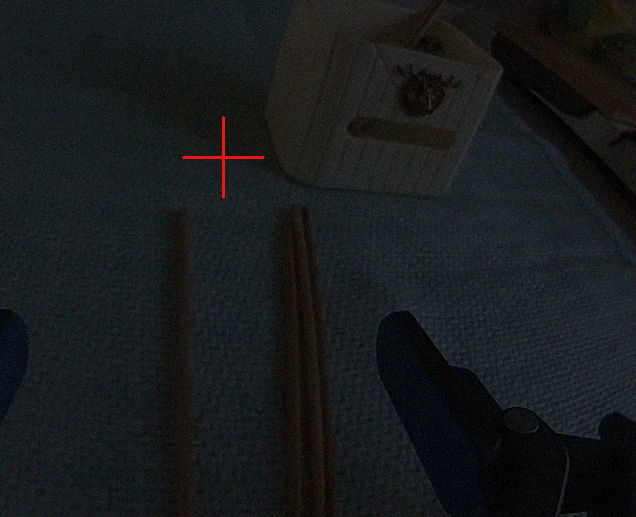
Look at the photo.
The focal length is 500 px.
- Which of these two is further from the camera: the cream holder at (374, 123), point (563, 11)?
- Point (563, 11).
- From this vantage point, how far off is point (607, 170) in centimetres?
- About 62.0cm.
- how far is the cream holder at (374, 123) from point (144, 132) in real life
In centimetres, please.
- About 18.3cm.
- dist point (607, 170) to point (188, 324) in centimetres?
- About 61.7cm.
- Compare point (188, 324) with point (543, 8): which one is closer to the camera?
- Point (188, 324).
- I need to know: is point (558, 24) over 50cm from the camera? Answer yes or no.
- Yes.
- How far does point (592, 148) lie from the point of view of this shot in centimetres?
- About 62.9cm.
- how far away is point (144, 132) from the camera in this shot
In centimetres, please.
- About 38.0cm.
